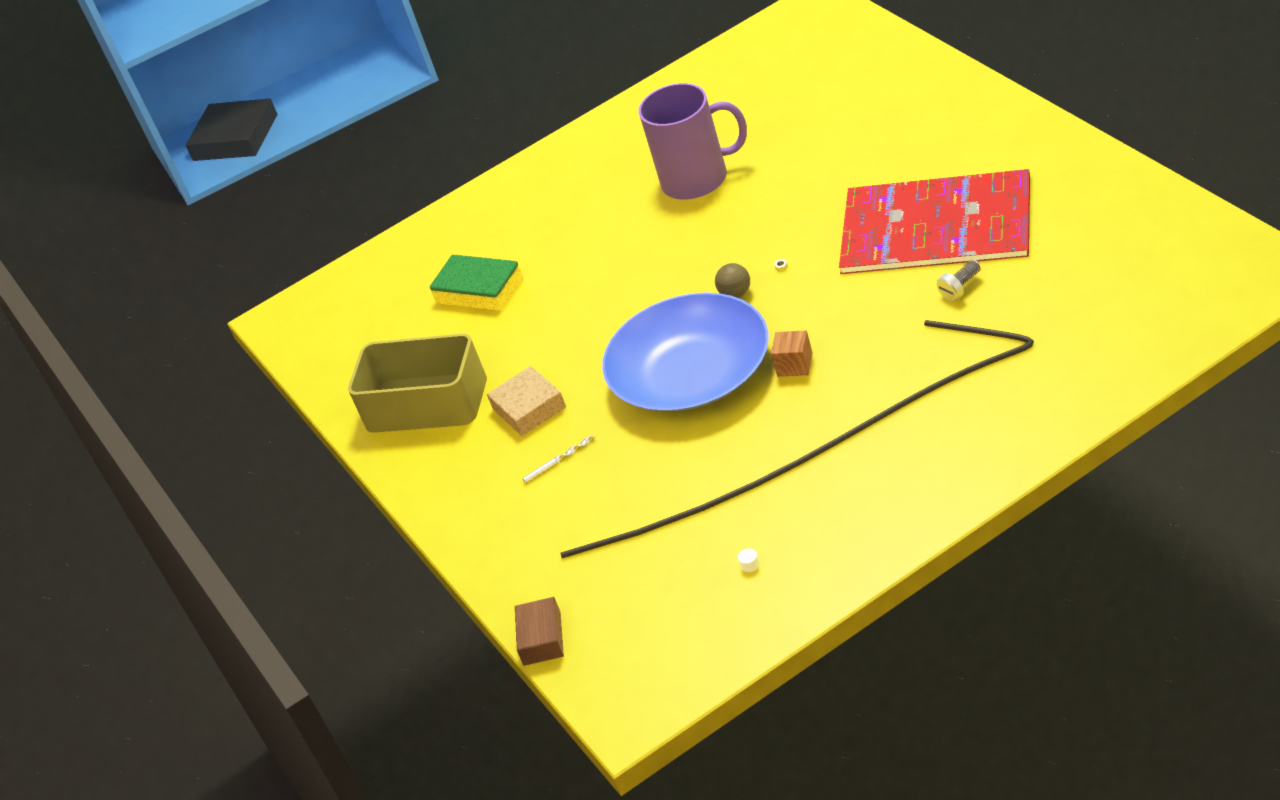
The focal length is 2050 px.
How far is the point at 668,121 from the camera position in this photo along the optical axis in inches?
96.02

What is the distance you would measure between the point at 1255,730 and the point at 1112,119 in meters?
1.267

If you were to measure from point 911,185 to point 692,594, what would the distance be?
61.3 cm

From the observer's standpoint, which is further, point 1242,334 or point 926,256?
point 926,256

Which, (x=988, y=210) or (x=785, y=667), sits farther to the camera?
(x=988, y=210)

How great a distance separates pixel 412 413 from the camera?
2.229 metres

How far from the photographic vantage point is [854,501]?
78.99 inches

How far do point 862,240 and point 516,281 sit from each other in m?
0.405

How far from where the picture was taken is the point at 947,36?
370.5cm

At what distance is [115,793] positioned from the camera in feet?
9.444

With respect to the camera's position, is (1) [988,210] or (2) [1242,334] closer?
(2) [1242,334]

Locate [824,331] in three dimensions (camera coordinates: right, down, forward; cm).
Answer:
(19.8, -7.3, 219.7)

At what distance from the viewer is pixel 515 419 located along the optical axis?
7.151 feet

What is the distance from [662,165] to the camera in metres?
2.403

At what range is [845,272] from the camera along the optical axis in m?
2.257

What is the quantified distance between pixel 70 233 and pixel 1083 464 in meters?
2.518

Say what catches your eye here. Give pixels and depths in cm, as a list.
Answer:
- box (526, 400): 219.7 cm
- bin (418, 383): 229.7 cm

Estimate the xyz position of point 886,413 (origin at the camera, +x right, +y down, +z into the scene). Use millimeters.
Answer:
(249, 14, 2076)
